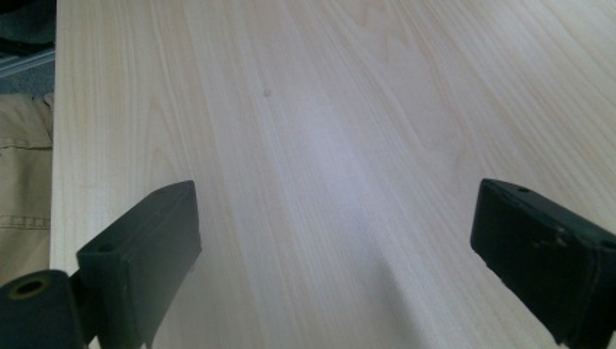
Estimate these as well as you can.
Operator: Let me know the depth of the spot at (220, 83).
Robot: 22.7 cm
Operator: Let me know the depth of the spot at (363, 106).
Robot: 21.0 cm
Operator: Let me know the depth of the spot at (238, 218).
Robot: 18.3 cm
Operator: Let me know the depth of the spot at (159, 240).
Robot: 7.2 cm
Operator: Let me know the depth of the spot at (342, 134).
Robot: 20.2 cm
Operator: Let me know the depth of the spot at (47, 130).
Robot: 28.0 cm
